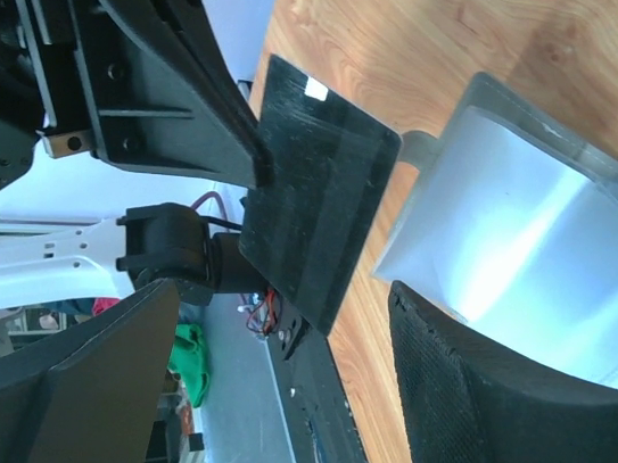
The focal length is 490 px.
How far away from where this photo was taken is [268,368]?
54.0 cm

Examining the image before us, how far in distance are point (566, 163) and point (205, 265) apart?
330 millimetres

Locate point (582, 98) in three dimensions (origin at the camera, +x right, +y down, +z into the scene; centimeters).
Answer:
(11.0, -5.4, 19.8)

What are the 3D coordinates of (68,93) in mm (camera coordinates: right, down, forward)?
(-103, -59, 205)

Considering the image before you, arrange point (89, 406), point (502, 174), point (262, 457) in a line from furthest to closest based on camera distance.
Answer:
point (262, 457), point (502, 174), point (89, 406)

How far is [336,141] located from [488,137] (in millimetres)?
95

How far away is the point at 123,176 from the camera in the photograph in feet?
2.45

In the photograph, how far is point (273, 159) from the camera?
0.539ft

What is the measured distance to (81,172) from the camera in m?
0.72

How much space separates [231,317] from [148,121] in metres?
0.53

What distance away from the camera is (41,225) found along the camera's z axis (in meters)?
0.76

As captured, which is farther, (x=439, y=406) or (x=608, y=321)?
(x=608, y=321)

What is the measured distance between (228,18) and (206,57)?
492mm

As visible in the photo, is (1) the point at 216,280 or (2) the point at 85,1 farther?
(1) the point at 216,280

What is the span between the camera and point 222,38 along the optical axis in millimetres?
639

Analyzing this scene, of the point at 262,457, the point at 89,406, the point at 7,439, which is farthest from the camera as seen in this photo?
the point at 262,457

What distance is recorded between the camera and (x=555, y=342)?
188 mm

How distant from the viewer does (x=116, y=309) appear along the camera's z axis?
0.11m

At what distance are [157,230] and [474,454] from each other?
1.323ft

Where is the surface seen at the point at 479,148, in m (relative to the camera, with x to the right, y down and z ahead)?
(0.073, -0.035, 0.209)

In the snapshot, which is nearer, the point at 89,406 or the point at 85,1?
the point at 89,406

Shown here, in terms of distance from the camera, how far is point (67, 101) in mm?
205

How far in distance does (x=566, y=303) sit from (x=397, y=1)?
233 millimetres
